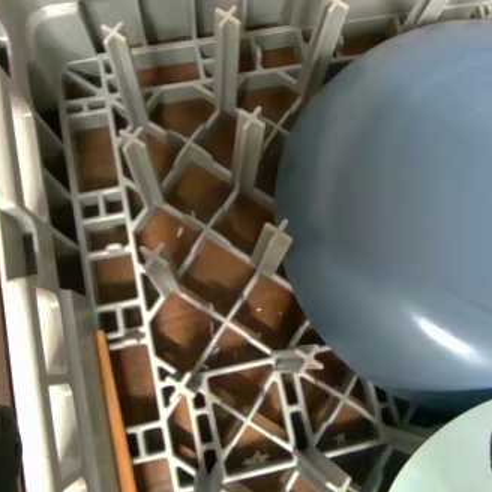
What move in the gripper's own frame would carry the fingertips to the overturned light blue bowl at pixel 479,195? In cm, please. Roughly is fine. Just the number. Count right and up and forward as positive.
(10, 1, 13)
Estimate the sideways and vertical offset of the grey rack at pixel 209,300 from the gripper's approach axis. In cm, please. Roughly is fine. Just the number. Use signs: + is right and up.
(-2, -6)
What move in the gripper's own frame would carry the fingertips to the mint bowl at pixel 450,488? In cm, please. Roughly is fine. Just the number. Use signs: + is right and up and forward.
(8, -8, 6)
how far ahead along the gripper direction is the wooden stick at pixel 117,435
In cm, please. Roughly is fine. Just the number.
12
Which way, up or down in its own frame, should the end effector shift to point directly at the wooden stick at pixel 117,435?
down
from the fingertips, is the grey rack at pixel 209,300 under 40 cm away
Yes
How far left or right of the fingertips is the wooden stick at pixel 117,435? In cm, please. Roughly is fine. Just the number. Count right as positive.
-7
